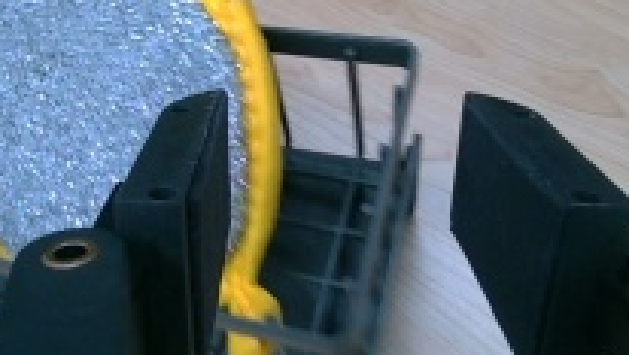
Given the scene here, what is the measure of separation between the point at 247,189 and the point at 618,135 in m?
0.180

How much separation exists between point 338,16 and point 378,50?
15.7cm

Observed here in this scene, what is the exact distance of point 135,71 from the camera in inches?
7.24

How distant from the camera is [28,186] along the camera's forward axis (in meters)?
0.198

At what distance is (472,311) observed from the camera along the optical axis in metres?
0.251

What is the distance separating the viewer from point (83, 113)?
7.50 inches

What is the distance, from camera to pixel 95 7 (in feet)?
0.600

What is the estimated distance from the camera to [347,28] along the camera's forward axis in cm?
33.4

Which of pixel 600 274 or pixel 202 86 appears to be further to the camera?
pixel 202 86

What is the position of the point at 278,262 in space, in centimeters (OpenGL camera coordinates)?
(-1.4, -3.2, -25.4)

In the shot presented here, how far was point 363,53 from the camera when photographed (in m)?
0.193

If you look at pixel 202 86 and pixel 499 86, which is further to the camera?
pixel 499 86

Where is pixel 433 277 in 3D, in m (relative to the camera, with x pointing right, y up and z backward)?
(0.045, -0.038, -0.259)

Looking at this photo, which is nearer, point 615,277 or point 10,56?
point 615,277

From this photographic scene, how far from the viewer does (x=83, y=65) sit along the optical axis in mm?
188

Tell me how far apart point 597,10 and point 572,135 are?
0.255 ft

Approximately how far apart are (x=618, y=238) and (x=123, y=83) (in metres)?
0.144

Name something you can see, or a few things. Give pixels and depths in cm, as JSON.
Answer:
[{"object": "scrubber", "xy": [95, 104], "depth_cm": 18.9}]
